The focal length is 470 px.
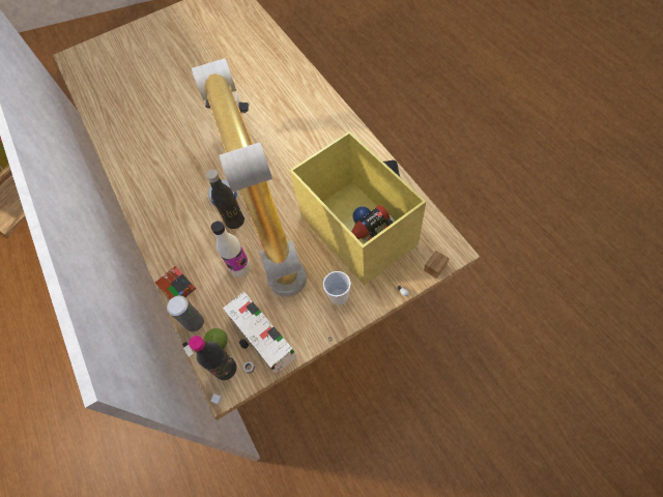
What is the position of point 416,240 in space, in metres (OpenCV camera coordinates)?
(0.238, -0.022, 1.295)

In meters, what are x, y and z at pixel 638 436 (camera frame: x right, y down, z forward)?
(1.142, 0.699, 1.730)

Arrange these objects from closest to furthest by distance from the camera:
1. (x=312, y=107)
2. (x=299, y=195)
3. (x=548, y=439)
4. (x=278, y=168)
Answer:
(x=299, y=195)
(x=278, y=168)
(x=312, y=107)
(x=548, y=439)

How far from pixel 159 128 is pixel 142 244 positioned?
1.517 ft

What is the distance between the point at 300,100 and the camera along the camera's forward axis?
1629mm

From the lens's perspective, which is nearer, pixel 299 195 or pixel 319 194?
pixel 299 195

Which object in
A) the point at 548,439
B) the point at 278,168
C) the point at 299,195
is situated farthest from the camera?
the point at 548,439

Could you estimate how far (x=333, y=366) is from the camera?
194.1 centimetres

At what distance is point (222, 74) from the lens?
1152 millimetres

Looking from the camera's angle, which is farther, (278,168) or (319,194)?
(278,168)

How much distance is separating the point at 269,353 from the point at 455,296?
1.145m

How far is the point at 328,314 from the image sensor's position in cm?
124.9

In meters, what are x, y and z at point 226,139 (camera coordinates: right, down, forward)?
(-0.227, -0.236, 1.004)

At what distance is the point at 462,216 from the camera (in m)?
2.231

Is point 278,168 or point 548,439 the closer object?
point 278,168

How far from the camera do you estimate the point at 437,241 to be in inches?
52.22

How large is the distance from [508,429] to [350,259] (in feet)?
3.470

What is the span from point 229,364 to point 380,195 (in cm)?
61.5

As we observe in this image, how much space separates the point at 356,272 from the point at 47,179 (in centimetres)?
79.3

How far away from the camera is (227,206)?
129.7 centimetres

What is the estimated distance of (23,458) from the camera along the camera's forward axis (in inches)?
73.32

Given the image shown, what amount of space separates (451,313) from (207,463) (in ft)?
3.799

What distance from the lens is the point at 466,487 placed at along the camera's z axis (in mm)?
1695
